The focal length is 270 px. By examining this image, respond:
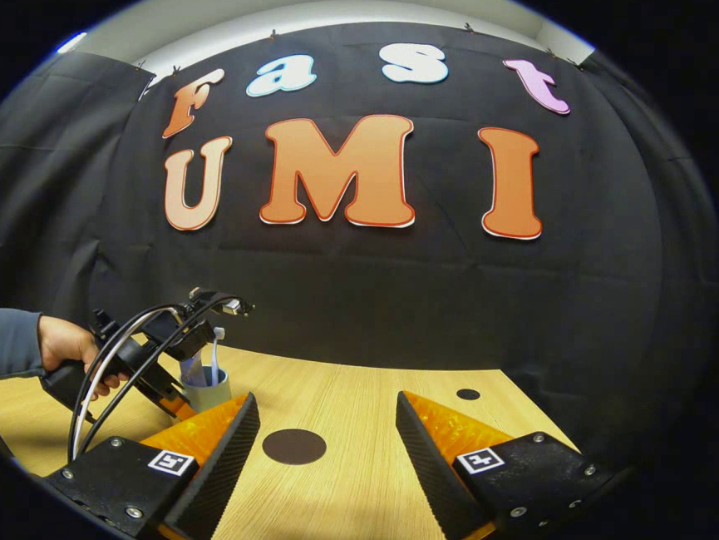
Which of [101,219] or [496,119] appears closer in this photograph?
[496,119]

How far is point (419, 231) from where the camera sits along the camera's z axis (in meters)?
0.571

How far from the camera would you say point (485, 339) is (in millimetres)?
587

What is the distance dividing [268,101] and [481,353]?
3.130ft

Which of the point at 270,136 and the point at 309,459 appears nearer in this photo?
the point at 309,459

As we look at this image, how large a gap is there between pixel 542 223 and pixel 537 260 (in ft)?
0.336

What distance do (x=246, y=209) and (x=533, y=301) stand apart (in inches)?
30.07

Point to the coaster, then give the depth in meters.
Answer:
(294,446), 0.319 meters

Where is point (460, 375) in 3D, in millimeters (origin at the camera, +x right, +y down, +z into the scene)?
(260, 292, 589)

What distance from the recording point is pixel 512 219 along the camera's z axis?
1.761 feet

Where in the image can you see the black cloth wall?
(371, 309)

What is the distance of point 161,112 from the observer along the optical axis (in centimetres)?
64.1

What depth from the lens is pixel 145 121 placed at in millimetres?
628

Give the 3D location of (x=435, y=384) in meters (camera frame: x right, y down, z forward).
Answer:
(0.185, 0.295, 0.550)

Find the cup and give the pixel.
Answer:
(209,389)

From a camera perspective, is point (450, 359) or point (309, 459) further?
point (450, 359)

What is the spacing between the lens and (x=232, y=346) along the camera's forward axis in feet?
2.250

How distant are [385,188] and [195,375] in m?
0.547

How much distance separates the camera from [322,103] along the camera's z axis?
56.5 centimetres

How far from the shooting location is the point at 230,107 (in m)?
0.605
